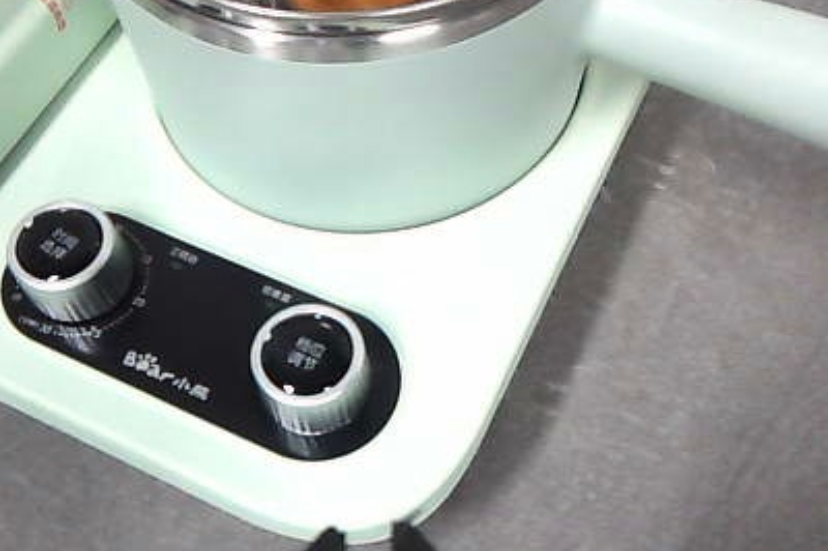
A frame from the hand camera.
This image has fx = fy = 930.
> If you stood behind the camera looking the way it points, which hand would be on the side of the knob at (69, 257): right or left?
left
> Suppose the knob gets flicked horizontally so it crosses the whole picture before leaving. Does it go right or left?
right
